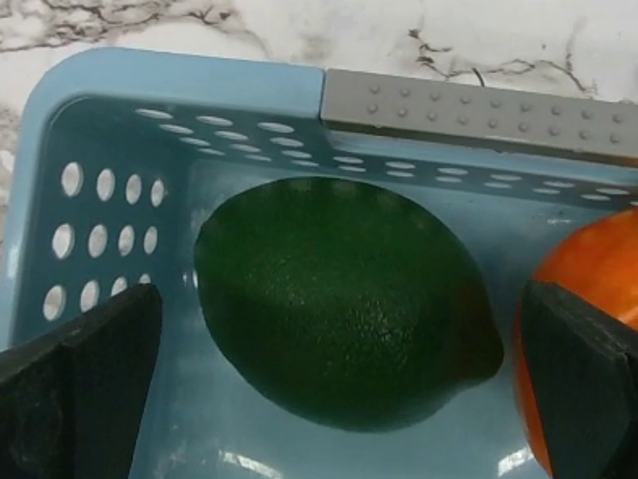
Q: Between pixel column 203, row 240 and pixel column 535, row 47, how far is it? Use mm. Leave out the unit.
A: 128
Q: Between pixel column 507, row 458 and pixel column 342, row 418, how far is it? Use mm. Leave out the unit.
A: 78
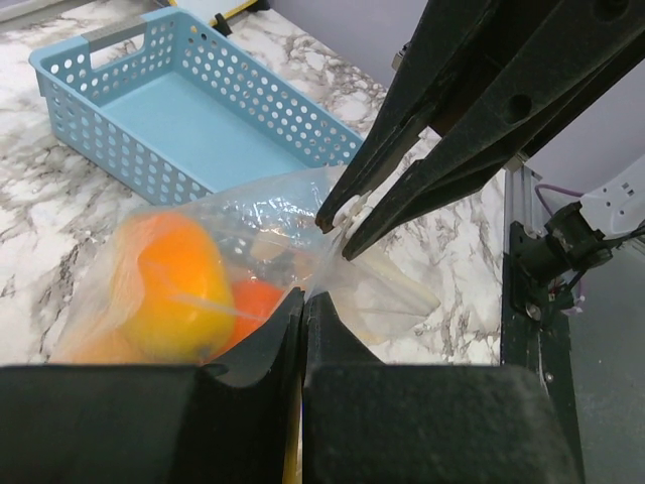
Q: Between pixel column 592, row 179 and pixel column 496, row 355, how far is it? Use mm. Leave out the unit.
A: 525
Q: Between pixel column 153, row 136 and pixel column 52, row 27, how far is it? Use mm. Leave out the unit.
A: 195
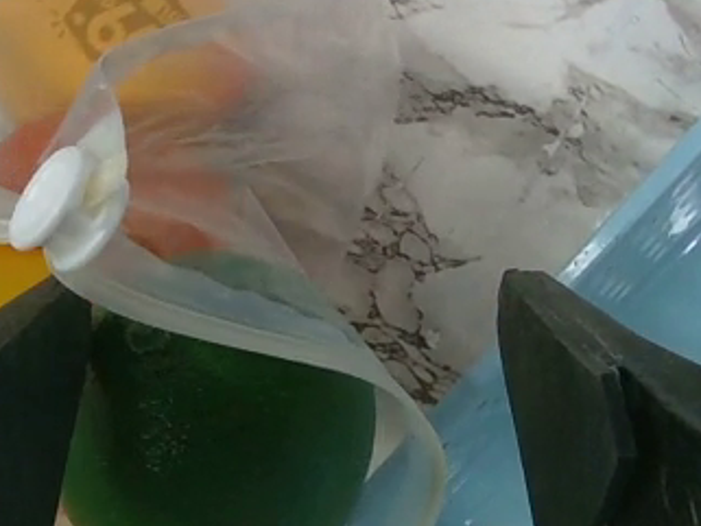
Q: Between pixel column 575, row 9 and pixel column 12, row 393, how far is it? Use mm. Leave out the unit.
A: 231
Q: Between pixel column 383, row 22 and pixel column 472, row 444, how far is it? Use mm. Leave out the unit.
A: 149
